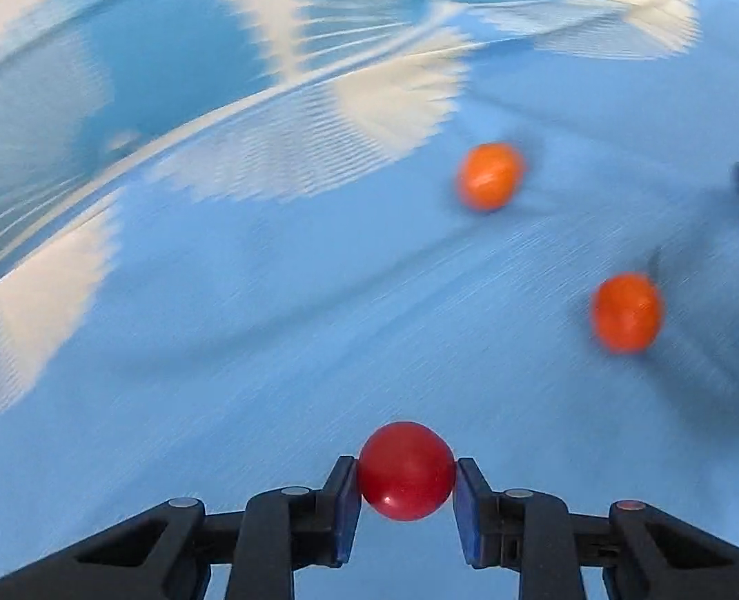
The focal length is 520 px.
Operator: Depth check: which is nearer the camera, the small round red tomato located at column 406, row 470 or the blue cloth located at column 217, row 334?
Robot: Closer: the small round red tomato
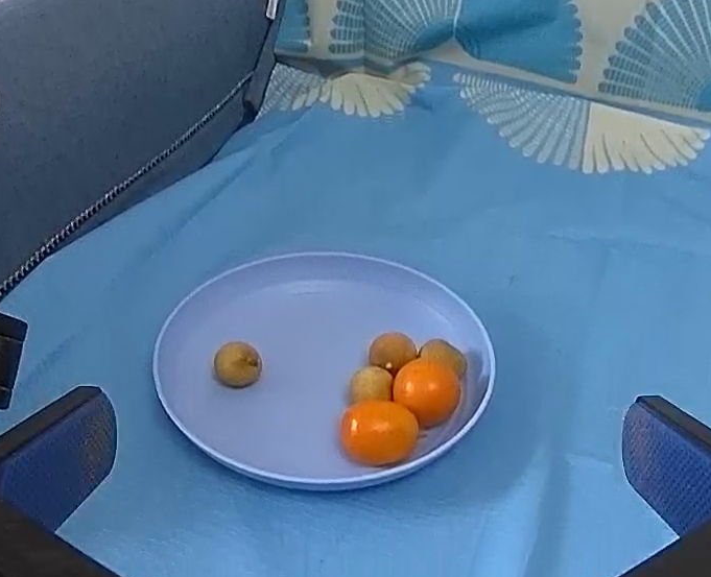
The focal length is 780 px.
Operator: Depth check: which is nearer the camera, the point at column 266, row 281 or the point at column 514, row 504?
Robot: Closer: the point at column 514, row 504
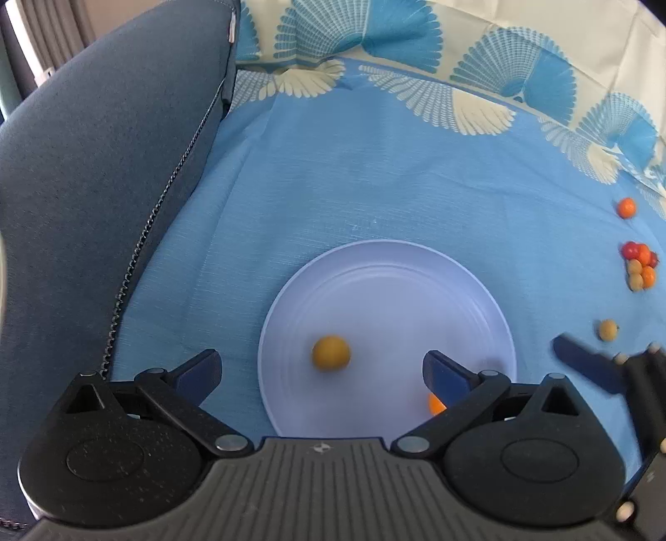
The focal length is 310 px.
Operator: Depth check: which is nearer the camera, the blue cloth located at column 374, row 187 or the pale plate located at column 374, row 266?
Robot: Closer: the pale plate
